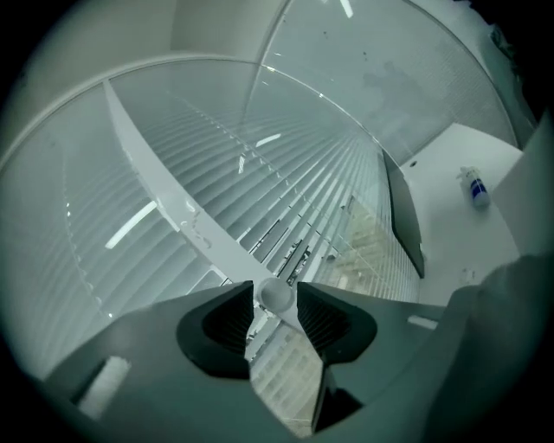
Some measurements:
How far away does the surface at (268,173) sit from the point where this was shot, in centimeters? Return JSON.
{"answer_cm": 23}

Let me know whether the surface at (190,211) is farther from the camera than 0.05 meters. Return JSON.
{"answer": true}

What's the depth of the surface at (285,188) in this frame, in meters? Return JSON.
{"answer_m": 0.23}

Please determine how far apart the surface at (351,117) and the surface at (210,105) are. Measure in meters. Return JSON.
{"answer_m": 1.02}

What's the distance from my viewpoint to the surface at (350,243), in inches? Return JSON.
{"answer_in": 9}

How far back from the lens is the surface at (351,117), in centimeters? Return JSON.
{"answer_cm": 77}

